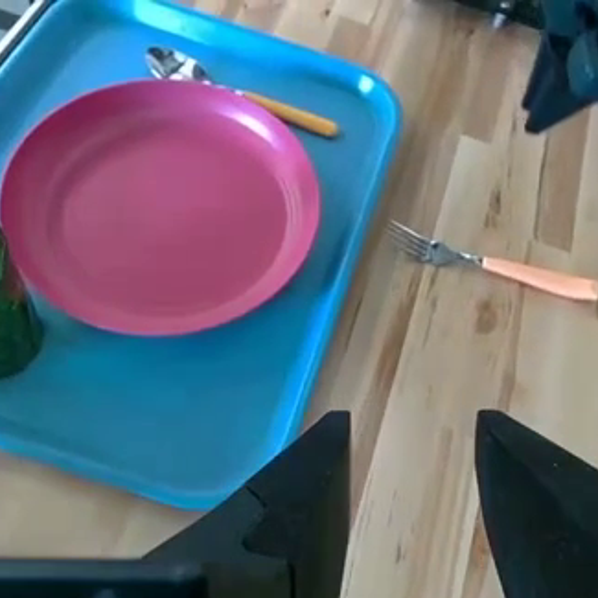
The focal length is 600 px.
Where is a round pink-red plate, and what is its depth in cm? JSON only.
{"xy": [161, 199], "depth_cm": 51.2}
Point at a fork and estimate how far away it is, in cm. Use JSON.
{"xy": [576, 287], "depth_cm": 55.9}
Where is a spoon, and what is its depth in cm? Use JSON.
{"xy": [172, 65], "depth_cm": 56.3}
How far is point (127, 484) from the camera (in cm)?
40.4
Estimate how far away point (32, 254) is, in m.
0.45
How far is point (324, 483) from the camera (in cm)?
7.5
